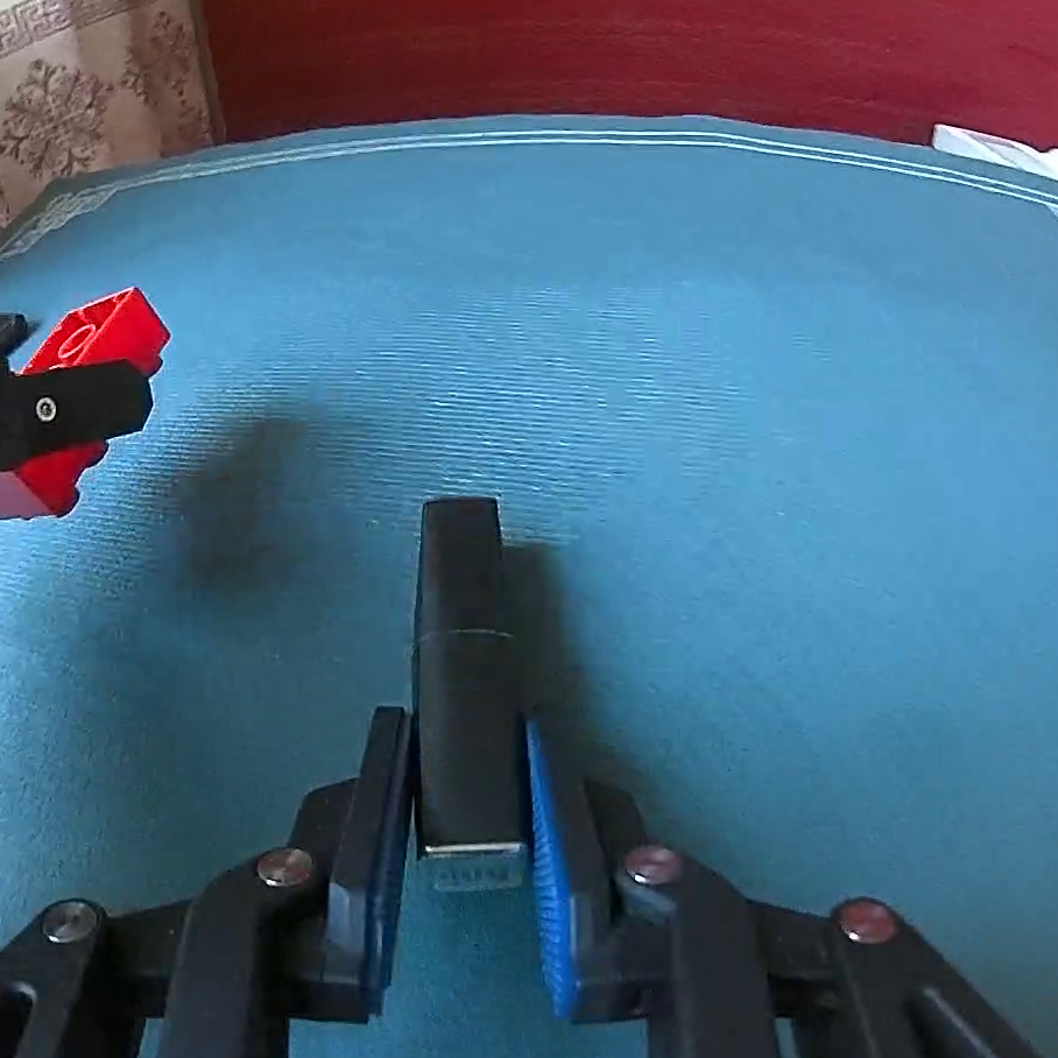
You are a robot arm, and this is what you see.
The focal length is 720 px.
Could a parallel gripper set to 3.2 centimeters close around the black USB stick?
Yes
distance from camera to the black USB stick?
Approx. 11.7 centimeters
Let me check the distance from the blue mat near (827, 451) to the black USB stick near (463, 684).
Approx. 12.1 centimeters
